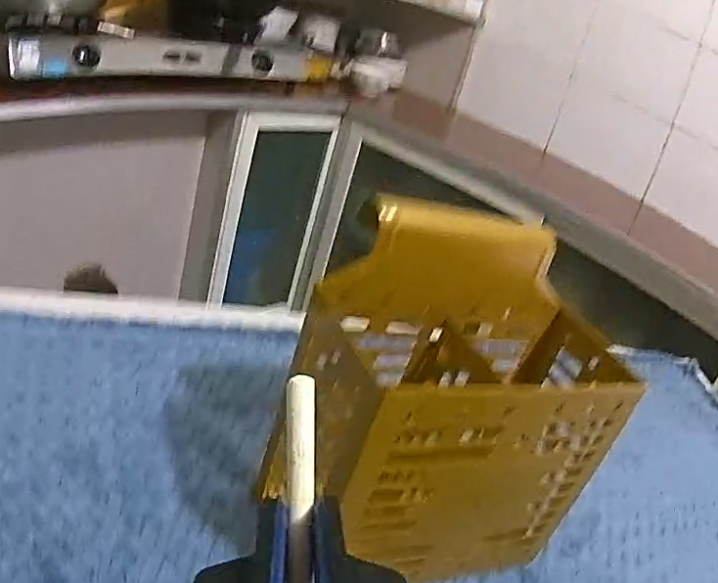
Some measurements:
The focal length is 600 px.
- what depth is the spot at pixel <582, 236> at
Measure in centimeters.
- 112.2 centimeters
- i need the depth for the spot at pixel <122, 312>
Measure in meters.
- 0.408 meters
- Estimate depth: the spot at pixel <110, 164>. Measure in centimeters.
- 109.0 centimeters
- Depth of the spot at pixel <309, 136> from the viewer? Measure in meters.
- 1.387 meters
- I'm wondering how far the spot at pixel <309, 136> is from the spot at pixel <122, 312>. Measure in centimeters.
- 105.1 centimeters
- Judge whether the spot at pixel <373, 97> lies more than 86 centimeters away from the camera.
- yep
